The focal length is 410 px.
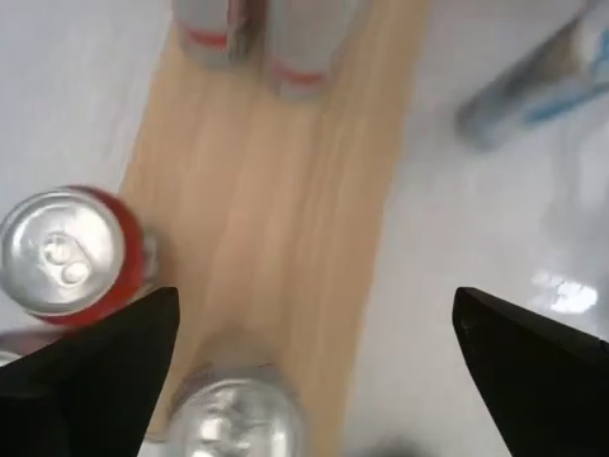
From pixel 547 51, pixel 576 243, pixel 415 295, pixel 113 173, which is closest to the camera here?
pixel 547 51

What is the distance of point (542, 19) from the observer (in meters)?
0.42

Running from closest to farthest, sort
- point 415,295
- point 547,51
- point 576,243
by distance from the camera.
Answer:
point 547,51 < point 415,295 < point 576,243

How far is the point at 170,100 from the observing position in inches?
11.94

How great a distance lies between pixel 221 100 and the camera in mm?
310

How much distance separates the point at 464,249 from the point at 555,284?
0.09 m

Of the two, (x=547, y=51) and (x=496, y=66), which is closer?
(x=547, y=51)

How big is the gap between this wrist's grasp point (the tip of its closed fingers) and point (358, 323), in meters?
0.20

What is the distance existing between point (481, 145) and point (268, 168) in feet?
0.70

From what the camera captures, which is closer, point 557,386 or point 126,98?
point 557,386

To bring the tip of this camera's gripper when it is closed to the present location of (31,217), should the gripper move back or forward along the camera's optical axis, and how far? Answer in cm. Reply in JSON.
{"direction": "forward", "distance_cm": 5.3}

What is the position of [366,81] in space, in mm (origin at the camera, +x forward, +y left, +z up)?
(333, -48, 117)

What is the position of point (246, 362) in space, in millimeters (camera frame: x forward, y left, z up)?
(287, 41, -95)

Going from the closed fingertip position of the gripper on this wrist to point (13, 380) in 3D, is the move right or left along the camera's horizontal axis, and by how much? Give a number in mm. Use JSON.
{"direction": "left", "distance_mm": 45}

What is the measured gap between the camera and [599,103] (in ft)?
1.39

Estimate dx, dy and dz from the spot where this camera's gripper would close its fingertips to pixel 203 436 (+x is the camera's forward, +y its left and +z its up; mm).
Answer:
(59, 45, -67)

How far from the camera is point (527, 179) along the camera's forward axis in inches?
15.71

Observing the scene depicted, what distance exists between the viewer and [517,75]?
12.39 inches

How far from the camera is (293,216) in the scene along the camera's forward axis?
30.9 cm

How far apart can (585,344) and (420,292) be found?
295mm

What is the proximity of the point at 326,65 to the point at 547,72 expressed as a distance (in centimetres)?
14.9

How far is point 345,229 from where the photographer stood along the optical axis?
31.4 centimetres

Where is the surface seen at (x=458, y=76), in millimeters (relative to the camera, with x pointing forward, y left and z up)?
(400, -145, 144)

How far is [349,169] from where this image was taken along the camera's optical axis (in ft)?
1.05

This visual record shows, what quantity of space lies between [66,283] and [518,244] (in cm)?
37.0

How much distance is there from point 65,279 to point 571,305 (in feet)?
1.36

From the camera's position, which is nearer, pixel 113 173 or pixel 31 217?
pixel 31 217
